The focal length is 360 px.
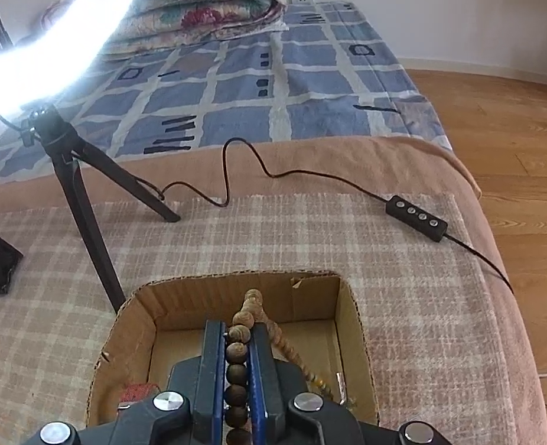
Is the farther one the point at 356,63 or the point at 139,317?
the point at 356,63

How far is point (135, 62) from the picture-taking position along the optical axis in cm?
90.5

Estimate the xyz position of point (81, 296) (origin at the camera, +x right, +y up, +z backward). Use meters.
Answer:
(-0.199, -0.077, -0.336)

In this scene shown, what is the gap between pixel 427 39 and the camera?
1.329m

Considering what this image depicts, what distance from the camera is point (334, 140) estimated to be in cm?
47.7

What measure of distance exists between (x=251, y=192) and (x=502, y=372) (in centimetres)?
32.4

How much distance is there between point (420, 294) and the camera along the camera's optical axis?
30.1cm

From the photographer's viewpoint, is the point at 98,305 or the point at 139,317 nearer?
the point at 139,317

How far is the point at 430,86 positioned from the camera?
1.303 meters

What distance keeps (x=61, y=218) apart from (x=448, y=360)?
47.3cm

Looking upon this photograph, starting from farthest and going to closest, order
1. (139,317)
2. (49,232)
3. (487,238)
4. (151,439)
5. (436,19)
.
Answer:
1. (436,19)
2. (49,232)
3. (487,238)
4. (139,317)
5. (151,439)

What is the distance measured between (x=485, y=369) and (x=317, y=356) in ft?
0.468

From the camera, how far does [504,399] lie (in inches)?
8.64

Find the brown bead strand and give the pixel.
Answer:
[236, 377]

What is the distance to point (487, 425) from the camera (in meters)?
0.208

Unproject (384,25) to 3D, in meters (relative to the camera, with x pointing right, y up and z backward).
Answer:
(0.484, 0.819, -1.313)

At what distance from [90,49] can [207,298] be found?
0.656ft

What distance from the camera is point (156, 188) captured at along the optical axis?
0.444 metres
